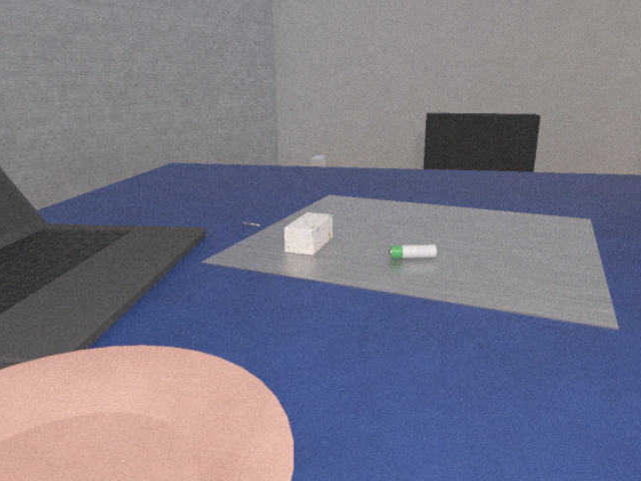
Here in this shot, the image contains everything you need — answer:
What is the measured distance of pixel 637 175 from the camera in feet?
3.322

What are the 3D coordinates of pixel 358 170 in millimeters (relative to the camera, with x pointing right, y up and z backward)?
(81, 150, -1083)

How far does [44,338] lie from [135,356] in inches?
3.46

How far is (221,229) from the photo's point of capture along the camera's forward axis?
2.192 feet

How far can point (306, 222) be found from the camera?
584mm

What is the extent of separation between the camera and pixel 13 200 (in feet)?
2.069

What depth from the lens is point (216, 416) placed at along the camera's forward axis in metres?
0.284

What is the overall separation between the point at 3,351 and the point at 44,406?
0.265 feet

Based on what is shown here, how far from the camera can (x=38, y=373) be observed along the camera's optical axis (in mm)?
316

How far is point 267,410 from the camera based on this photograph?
0.274 metres

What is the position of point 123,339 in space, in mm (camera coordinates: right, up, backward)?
(-151, -76, -391)

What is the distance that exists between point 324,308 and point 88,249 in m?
0.286

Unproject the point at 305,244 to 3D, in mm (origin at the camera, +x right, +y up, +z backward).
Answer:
(-16, -4, -564)

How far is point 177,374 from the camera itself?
317 mm

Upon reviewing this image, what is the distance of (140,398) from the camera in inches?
12.06
